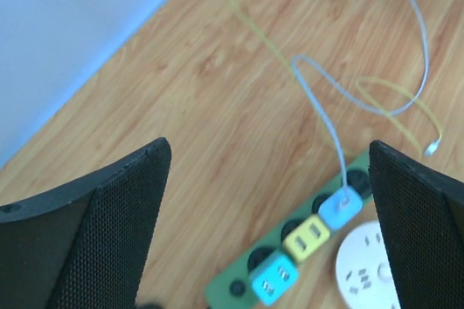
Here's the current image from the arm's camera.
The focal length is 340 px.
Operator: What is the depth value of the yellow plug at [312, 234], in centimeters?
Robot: 32.1 cm
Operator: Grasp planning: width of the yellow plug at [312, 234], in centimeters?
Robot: 2.6 cm
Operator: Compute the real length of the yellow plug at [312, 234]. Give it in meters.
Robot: 0.043 m
